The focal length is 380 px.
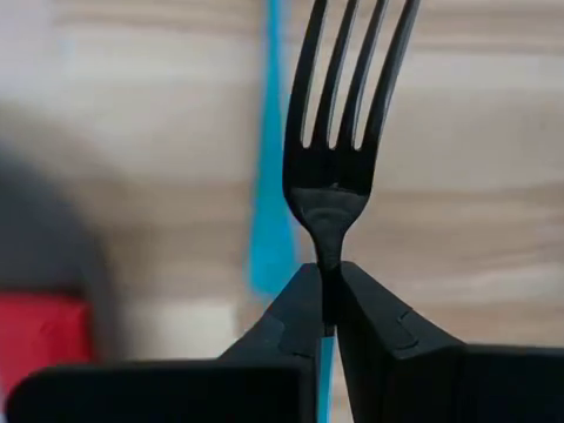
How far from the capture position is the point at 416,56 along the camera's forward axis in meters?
0.131

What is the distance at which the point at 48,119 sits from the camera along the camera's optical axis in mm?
135

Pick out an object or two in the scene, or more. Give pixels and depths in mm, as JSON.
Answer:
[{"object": "dark-tined fork", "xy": [330, 172], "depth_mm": 103}]

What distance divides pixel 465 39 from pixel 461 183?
51mm

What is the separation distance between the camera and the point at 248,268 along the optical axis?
0.153 m

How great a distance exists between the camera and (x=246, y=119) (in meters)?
0.135

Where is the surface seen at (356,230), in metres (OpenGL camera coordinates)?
(0.029, -0.008, -0.148)

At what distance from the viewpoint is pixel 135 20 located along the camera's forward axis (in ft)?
0.412

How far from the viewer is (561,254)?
15.5 cm

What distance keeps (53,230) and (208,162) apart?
0.062 m

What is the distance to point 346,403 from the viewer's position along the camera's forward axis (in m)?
0.170

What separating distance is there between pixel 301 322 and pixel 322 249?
37 millimetres

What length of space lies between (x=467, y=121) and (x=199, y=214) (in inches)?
4.14

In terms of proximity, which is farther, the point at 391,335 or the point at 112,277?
the point at 112,277

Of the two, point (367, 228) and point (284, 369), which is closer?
point (284, 369)

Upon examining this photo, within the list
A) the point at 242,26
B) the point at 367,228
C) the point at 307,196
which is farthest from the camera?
the point at 367,228

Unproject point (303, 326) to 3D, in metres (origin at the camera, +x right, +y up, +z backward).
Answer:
(0.004, -0.020, -0.067)

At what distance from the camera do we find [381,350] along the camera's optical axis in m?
0.062
